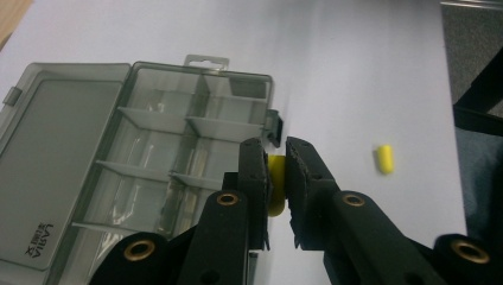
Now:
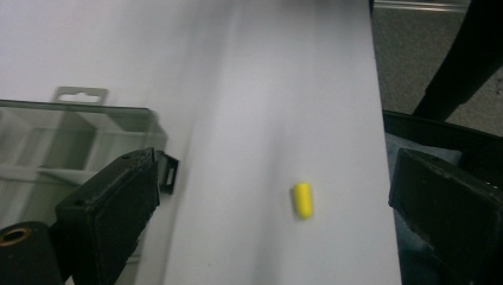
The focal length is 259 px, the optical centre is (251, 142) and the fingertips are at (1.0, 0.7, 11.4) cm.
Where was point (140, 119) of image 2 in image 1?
[257, 84]
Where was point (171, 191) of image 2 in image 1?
[278, 146]
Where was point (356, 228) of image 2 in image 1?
[428, 183]
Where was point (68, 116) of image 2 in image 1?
[200, 78]
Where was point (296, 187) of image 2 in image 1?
[380, 148]
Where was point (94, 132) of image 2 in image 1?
[208, 94]
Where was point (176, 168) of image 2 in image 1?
[282, 126]
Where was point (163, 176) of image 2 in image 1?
[276, 131]
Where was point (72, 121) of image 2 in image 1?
[201, 83]
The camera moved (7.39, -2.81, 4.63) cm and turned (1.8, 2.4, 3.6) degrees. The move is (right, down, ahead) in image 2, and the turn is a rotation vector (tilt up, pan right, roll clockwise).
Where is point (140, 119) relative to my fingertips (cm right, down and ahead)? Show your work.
Same point in image 1: (257, 84)
Lens distortion: small
With the camera's turn undone = (257, 84) rotated by (-1.8, -2.4, -3.6) degrees = (243, 93)
Disparity in x = 243 - 140 = 103 px
Pixels from centre = 243 - 251 = -8 px
Depth = (focal length * move right - pixels from centre * move ahead) / disparity = (259 * 7.39 - (-8) * 4.63) / 103 = (1914.01 - (-37.04)) / 103 = 1951.05 / 103 = 18.9 cm
Right of the camera = (x - centre x) * depth / focal length = (140 - 251) * 18.9 / 259 = -8.1 cm
Down from the camera = (y - centre y) * depth / focal length = (119 - 142) * 18.9 / 259 = -1.7 cm
Offset = (right, down, depth) - fingertips = (-8.1, -1.7, 18.9) - (1.0, 0.7, 11.4) = (-9.1, -2.4, 7.5) cm
If I closed now, would that point be between the fingertips? no
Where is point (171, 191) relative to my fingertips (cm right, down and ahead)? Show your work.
Same point in image 1: (278, 146)
Lens distortion: small
With the camera's turn undone = (278, 146) rotated by (-1.8, -2.4, -3.6) degrees = (268, 153)
Disparity in x = 268 - 171 = 97 px
Pixels from centre = 268 - 251 = 17 px
Depth = (focal length * move right - pixels from centre * move ahead) / disparity = (259 * 7.39 - 17 * 4.63) / 97 = (1914.01 - 78.71) / 97 = 1835.3 / 97 = 18.9 cm
Right of the camera = (x - centre x) * depth / focal length = (171 - 251) * 18.9 / 259 = -5.8 cm
Down from the camera = (y - centre y) * depth / focal length = (191 - 142) * 18.9 / 259 = 3.6 cm
Offset = (right, down, depth) - fingertips = (-5.8, 3.6, 18.9) - (1.0, 0.7, 11.4) = (-6.8, 2.9, 7.5) cm
If I closed now, would that point be between the fingertips? no
